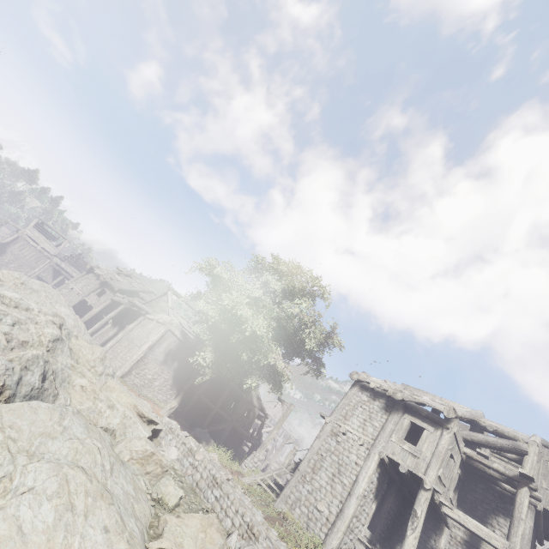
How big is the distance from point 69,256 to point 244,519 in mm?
54167

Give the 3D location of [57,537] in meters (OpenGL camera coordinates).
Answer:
(-3.06, -3.70, -3.86)

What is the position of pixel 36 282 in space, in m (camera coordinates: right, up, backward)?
(-16.79, -0.57, -19.36)

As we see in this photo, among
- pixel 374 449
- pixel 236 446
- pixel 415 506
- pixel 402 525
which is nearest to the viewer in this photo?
pixel 415 506

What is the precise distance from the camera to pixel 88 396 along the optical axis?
29.3 ft

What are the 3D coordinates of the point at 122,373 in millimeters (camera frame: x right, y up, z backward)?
(-10929, -7112, -19703)

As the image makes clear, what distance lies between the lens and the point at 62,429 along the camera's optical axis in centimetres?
595

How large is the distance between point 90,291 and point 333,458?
30.4m

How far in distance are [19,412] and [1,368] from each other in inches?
42.5

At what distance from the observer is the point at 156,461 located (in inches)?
288

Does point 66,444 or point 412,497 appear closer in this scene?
point 66,444

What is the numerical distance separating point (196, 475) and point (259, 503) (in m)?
4.45

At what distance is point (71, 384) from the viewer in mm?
9141

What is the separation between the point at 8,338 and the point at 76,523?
5.33m

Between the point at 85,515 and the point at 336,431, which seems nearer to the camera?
the point at 85,515

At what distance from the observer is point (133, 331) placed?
2431 centimetres

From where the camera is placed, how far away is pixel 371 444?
1310 centimetres

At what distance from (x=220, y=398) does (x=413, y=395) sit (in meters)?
15.5

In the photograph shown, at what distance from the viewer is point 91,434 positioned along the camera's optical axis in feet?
21.2

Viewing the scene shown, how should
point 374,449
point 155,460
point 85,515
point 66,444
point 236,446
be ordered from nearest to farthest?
1. point 85,515
2. point 66,444
3. point 155,460
4. point 374,449
5. point 236,446

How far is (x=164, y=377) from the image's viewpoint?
22.2 metres

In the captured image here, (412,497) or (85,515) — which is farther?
(412,497)

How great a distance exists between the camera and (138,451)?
7117mm
